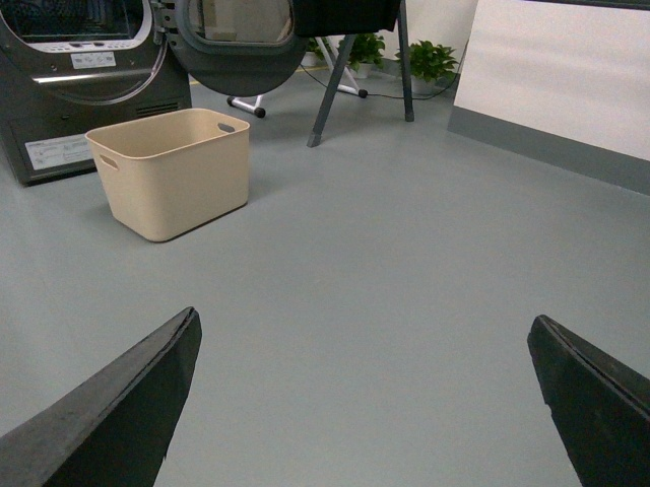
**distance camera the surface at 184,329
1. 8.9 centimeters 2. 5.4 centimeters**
1.

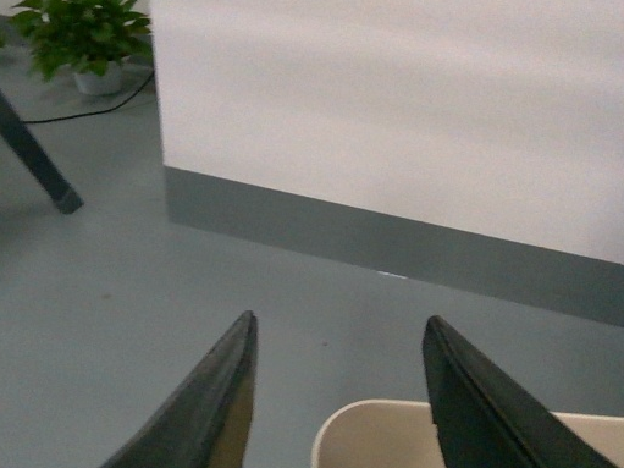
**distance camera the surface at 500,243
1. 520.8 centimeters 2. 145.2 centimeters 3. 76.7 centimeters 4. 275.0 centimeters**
3.

